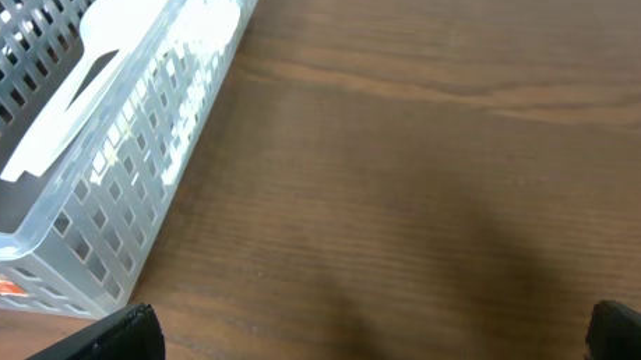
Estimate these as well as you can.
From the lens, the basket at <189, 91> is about 24.2 cm away.
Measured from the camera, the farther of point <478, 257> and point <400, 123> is point <400, 123>.
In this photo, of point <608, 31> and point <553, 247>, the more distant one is point <608, 31>.
